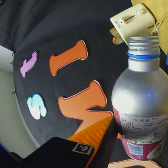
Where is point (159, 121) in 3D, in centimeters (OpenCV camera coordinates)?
(5.8, 3.8, 7.8)

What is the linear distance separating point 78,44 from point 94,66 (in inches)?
6.64

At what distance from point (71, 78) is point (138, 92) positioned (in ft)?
2.088

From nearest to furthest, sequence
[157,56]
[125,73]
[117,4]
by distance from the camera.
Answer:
[157,56] → [125,73] → [117,4]

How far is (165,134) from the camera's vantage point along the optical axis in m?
0.091

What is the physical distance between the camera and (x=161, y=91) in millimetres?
74

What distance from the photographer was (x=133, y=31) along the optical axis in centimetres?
34.5

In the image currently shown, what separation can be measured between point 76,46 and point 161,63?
47.6 cm

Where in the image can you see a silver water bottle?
(143, 89)

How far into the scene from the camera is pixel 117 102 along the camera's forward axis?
0.319 ft

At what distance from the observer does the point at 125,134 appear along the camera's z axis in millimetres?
107

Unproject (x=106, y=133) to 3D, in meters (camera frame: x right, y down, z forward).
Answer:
(0.018, 0.057, 0.109)

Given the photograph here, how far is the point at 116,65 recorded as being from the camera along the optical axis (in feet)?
1.871

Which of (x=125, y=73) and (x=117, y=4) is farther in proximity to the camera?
(x=117, y=4)

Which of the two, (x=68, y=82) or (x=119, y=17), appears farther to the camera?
(x=68, y=82)

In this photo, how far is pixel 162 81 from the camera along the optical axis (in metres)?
0.076

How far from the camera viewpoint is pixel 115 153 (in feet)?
1.547

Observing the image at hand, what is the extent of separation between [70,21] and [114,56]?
0.363 metres
